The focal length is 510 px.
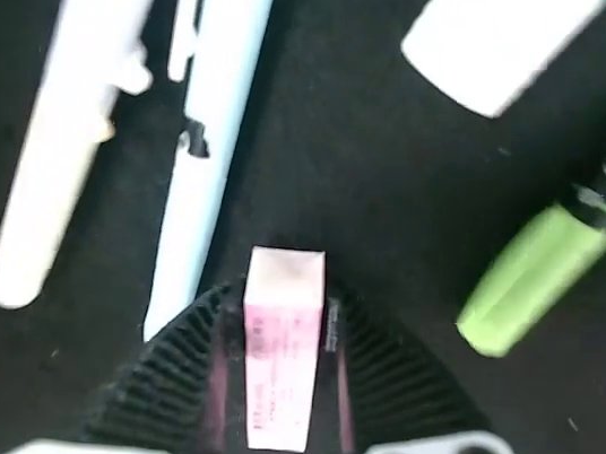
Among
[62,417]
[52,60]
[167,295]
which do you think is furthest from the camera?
[62,417]

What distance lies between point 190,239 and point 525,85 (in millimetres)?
81

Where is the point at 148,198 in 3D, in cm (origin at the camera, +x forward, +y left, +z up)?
(12.8, 3.8, 0.7)

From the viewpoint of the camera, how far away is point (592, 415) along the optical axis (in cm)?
15.1

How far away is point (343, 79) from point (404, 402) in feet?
0.212

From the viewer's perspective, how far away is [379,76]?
0.106 m

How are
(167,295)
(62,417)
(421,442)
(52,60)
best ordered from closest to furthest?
1. (421,442)
2. (52,60)
3. (167,295)
4. (62,417)

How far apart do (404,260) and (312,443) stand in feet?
0.266

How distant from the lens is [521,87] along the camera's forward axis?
102 millimetres

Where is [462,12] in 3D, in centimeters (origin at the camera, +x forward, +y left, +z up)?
(9.1, -2.8, 3.8)

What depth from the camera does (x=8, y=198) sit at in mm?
133

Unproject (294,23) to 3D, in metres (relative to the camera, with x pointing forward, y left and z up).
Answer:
(0.102, 0.002, 0.040)

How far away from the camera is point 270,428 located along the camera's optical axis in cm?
14.5

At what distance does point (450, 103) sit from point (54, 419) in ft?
0.554

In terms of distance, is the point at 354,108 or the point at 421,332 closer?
the point at 354,108

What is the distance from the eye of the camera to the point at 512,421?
0.157 metres

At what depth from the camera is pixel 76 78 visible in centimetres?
10.1

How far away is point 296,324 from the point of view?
11.7cm

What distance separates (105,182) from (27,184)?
0.055ft

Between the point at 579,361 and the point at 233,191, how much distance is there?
10.5cm

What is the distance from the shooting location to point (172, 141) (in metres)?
0.119

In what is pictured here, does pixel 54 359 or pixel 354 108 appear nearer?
pixel 354 108

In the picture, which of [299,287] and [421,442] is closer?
[421,442]
